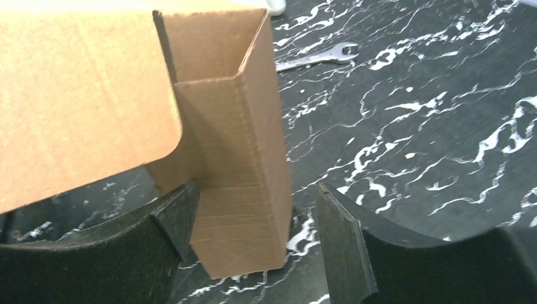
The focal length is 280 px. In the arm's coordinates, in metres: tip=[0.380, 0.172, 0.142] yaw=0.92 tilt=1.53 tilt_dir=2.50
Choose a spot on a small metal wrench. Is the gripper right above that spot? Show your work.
Small metal wrench: at (316, 57)
Going straight down, the gripper lands at: (255, 189)
Error right in the image ≈ 0.053 m
Error up in the image ≈ 0.259 m
Image right, in the arm's axes = (cos(yaw), sin(yaw)) = (cos(0.92), sin(0.92)) = (0.606, 0.796)
Image up, in the arm's axes = (-sin(yaw), cos(yaw)) = (-0.796, 0.606)
Move = error right × image right + error up × image up = 0.053 × (0.606, 0.796) + 0.259 × (-0.796, 0.606) = (-0.174, 0.199) m
Target = tip + move = (0.380, 0.172) + (-0.174, 0.199) = (0.206, 0.371) m
Distance to move = √((-0.174)² + 0.199²) = 0.264 m
Lined up (within 0.02 m)? 0.264 ≥ 0.02, so no
